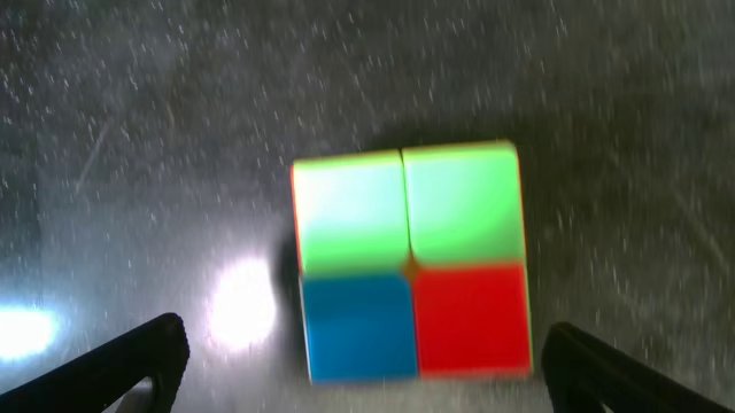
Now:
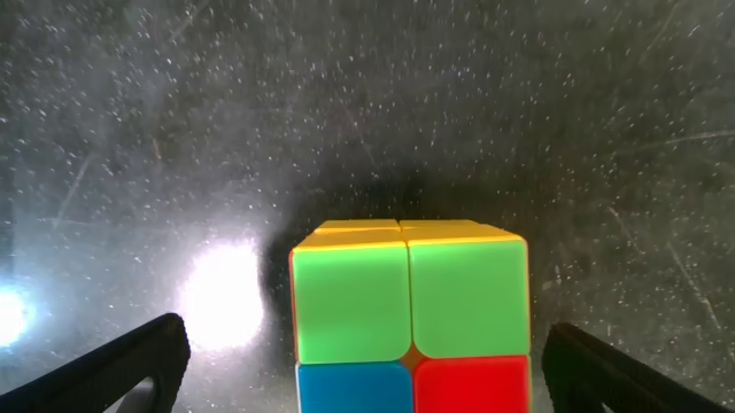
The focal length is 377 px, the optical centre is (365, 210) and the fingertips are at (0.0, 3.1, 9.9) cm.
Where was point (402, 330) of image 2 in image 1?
[399, 236]
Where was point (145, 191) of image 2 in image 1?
[159, 152]
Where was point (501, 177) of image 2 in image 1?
[499, 125]
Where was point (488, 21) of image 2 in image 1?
out of view
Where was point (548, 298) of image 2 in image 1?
[551, 245]
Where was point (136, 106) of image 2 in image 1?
[150, 73]
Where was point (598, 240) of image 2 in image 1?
[599, 184]
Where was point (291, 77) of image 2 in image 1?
[294, 39]
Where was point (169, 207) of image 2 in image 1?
[182, 166]
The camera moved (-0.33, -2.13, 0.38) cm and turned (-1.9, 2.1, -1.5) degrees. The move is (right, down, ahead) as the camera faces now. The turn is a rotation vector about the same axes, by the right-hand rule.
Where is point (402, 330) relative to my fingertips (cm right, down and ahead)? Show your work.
Same point in image 1: (399, 236)
Lens distortion: small
Corrected for the turn = (399, 236) rotated by (1.9, -2.1, 1.5) degrees = (385, 224)
Disparity in y = 224 - 330 = -106 px
Pixels from centre = 224 - 210 = 14 px
Depth = (focal length * move down - pixels from centre * move ahead) / disparity = (377 * (-2.13) - 14 * 0.38) / (-106) = (-803.01 - 5.32) / (-106) = -808.33 / (-106) = 7.6 cm
Right of the camera = (x - centre x) * depth / focal length = (402 - 365) * 7.6 / 377 = 0.7 cm
Down from the camera = (y - centre y) * depth / focal length = (330 - 210) * 7.6 / 377 = 2.4 cm
Offset = (right, down, depth) - fingertips = (0.7, 2.4, 7.6) - (0.0, 3.1, 9.9) = (0.7, -0.7, -2.3) cm
Would the fingertips close on that exact spot? maybe
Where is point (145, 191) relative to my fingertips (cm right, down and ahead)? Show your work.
Same point in image 1: (159, 152)
Lens distortion: small
Corrected for the turn = (159, 152) rotated by (1.9, -2.1, 1.5) degrees = (141, 132)
Disparity in y = 132 - 191 = -59 px
Pixels from centre = 132 - 210 = -78 px
Depth = (focal length * move down - pixels from centre * move ahead) / disparity = (377 * (-2.13) - (-78) * 0.38) / (-59) = (-803.01 - (-29.64)) / (-59) = -773.37 / (-59) = 13.1 cm
Right of the camera = (x - centre x) * depth / focal length = (145 - 365) * 13.1 / 377 = -7.6 cm
Down from the camera = (y - centre y) * depth / focal length = (191 - 210) * 13.1 / 377 = -0.7 cm
Offset = (right, down, depth) - fingertips = (-7.6, -0.7, 13.1) - (0.0, 3.1, 9.9) = (-7.6, -3.8, 3.2) cm
Would the fingertips close on that exact spot? no
